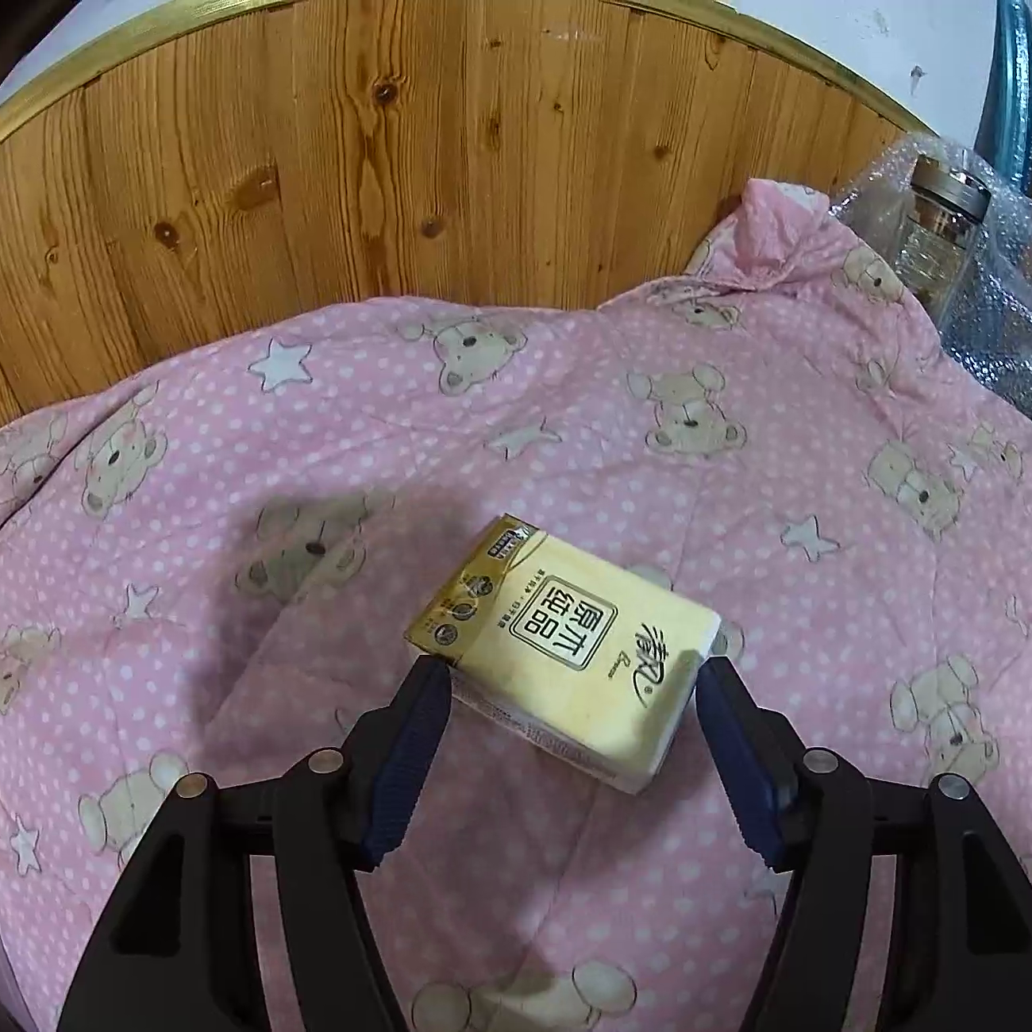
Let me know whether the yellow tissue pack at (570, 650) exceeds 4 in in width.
No.
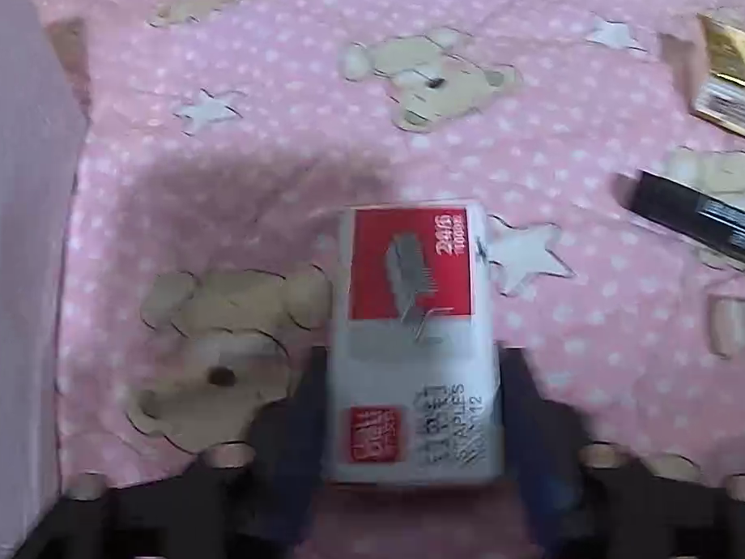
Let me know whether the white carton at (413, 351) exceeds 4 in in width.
No.
